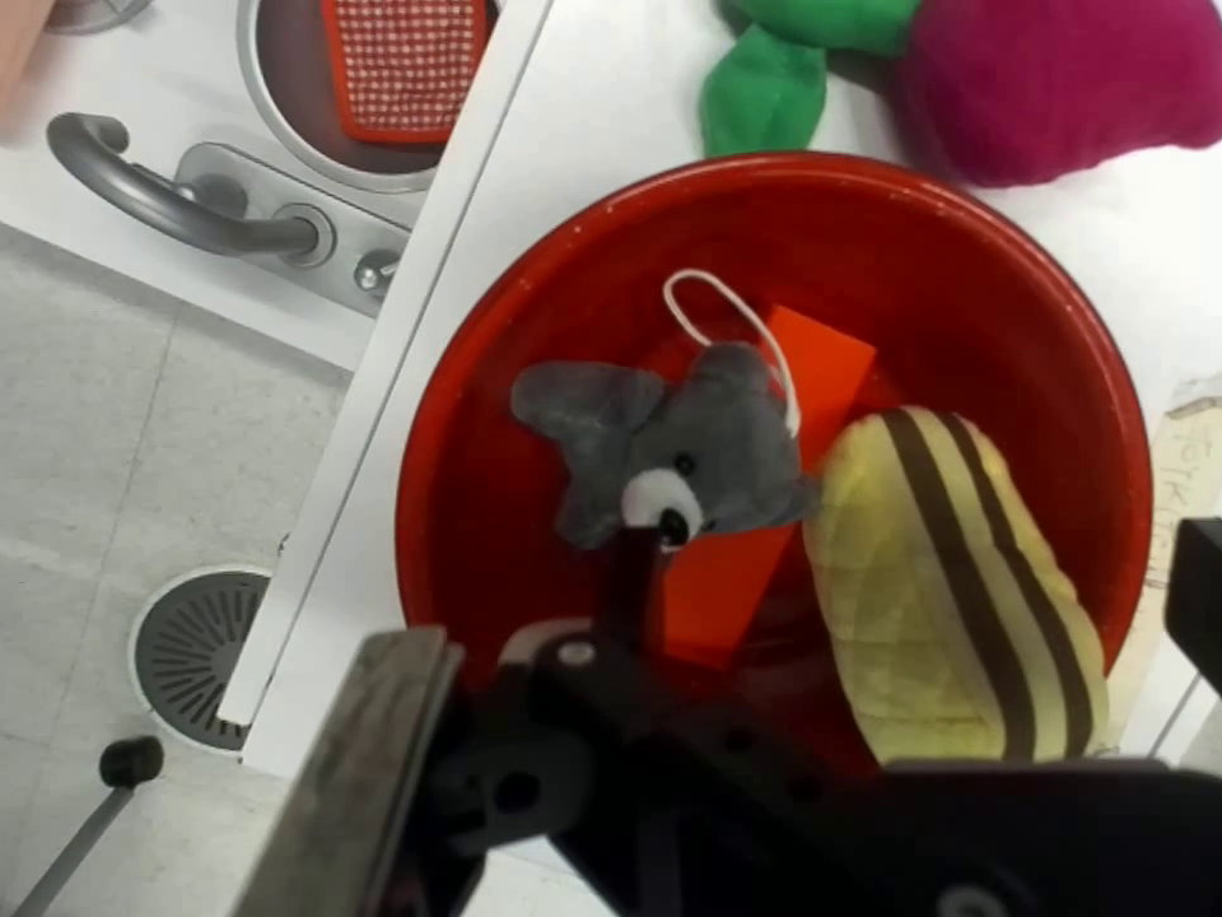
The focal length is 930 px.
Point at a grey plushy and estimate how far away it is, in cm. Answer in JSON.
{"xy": [681, 460], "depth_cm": 19.5}
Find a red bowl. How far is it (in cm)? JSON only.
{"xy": [845, 240], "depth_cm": 19.9}
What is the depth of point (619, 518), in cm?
21.6
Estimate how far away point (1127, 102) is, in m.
0.190
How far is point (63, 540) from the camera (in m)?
1.051
